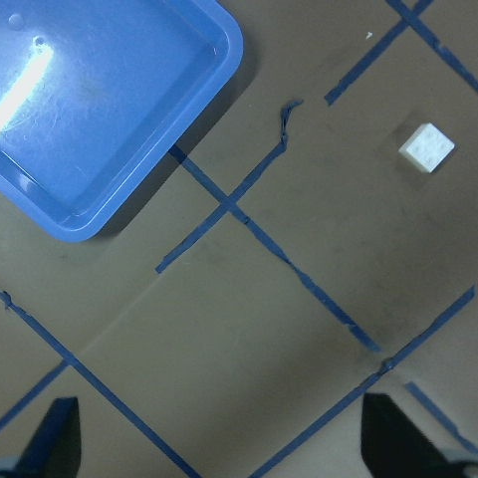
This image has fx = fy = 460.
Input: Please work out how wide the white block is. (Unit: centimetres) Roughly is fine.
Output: 4 centimeters
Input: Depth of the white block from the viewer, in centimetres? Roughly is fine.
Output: 43 centimeters
